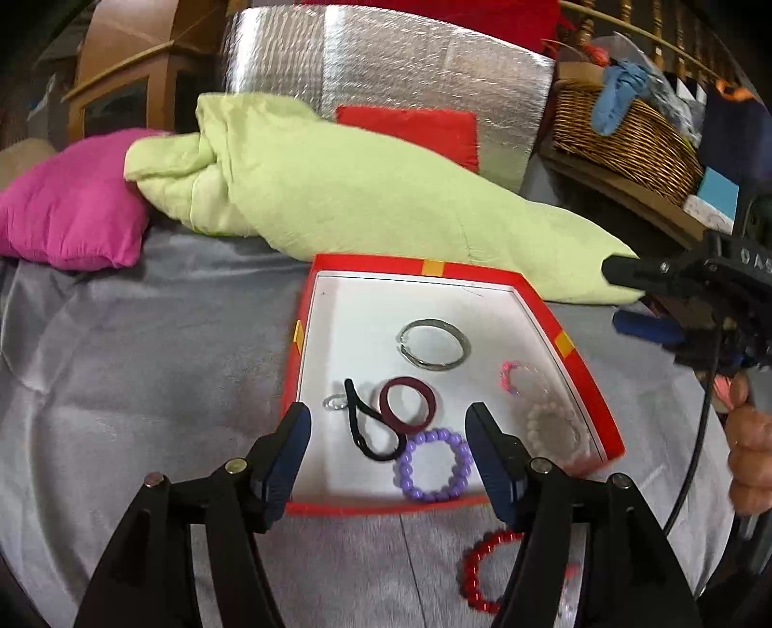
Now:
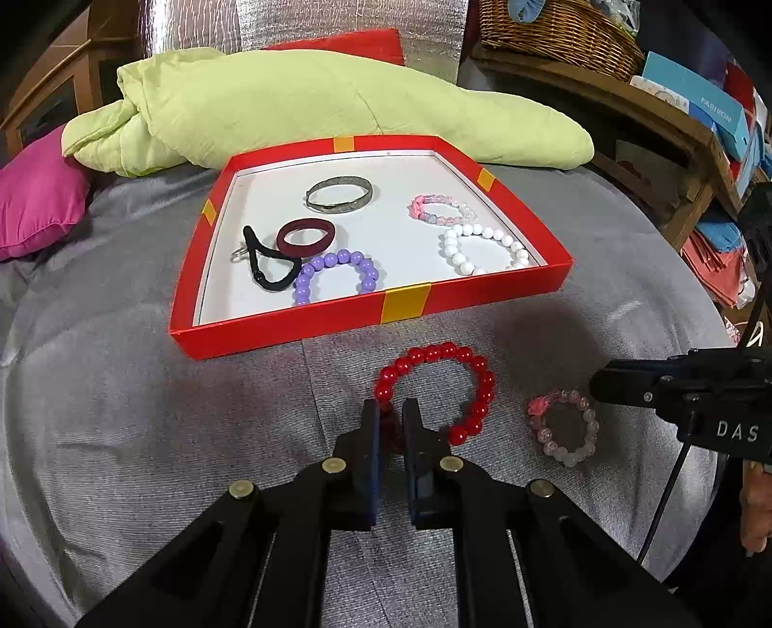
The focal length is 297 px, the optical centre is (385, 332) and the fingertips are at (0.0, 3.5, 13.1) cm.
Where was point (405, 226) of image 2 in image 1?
[494, 398]
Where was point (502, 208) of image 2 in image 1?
[575, 382]
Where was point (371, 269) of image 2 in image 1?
[468, 455]
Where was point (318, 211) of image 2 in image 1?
[413, 363]
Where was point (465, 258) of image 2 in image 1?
[543, 443]
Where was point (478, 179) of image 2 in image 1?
[556, 340]
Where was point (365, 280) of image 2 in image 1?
[461, 466]
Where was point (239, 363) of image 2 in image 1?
[338, 525]
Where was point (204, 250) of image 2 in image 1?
[294, 387]
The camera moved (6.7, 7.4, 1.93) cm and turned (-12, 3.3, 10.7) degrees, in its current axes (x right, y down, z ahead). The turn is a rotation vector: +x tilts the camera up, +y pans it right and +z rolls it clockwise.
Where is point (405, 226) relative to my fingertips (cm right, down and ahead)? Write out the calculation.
Match in image 1: (494, 398)
Lens distortion: too large to triangulate
Estimated depth ≈ 22.9 cm
Right of the camera ≈ 1.6 cm
Down from the camera ≈ -8.6 cm
From the fingertips = (right, down, depth) − fingertips = (1.6, -8.6, 22.9) − (0.0, 3.5, 13.1) = (1.6, -12.1, 9.8) cm
Would the fingertips close on that exact spot? no
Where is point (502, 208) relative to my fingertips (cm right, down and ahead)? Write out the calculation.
Match in image 1: (575, 382)
Lens distortion: too large to triangulate
Estimated depth ≈ 24.5 cm
Right of the camera ≈ 11.0 cm
Down from the camera ≈ -11.6 cm
From the fingertips = (right, down, depth) − fingertips = (11.0, -11.6, 24.5) − (0.0, 3.5, 13.1) = (11.0, -15.1, 11.4) cm
Would the fingertips close on that exact spot? no
